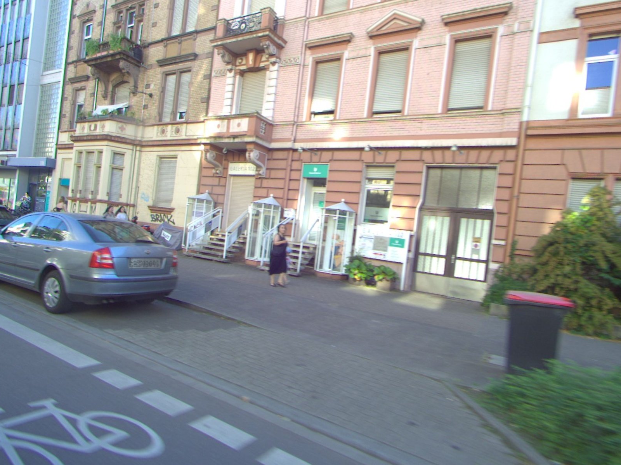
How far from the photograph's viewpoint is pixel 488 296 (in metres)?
10.2

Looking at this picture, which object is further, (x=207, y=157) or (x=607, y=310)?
(x=207, y=157)

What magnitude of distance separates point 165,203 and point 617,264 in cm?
1650

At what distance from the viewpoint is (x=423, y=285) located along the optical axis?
1190 cm

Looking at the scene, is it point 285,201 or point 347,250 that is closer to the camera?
point 347,250

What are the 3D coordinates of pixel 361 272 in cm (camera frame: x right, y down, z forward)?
(155, 118, 1166)

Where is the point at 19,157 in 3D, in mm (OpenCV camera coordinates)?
(-19289, -4752, 25144)

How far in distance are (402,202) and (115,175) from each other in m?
14.0

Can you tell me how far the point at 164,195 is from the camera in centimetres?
1792

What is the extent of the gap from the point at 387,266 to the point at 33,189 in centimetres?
2586

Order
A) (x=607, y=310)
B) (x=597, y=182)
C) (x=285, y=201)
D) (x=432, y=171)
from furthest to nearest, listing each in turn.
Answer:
(x=285, y=201), (x=432, y=171), (x=597, y=182), (x=607, y=310)

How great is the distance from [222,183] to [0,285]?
9.58 metres

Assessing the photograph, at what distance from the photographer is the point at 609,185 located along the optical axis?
9.63 m

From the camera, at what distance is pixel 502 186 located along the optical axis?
10727 millimetres

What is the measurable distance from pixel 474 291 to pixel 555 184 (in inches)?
136

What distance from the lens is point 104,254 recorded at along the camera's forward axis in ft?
17.5

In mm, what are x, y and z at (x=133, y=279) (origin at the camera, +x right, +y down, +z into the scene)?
(-2596, 659, 5558)

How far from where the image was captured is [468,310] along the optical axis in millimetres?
9511

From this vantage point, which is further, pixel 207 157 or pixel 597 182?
pixel 207 157

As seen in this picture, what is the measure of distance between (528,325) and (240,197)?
41.1ft

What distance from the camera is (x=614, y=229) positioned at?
28.1ft

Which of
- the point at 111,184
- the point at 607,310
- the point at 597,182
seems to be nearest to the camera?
the point at 607,310

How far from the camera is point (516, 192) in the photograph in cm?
1049
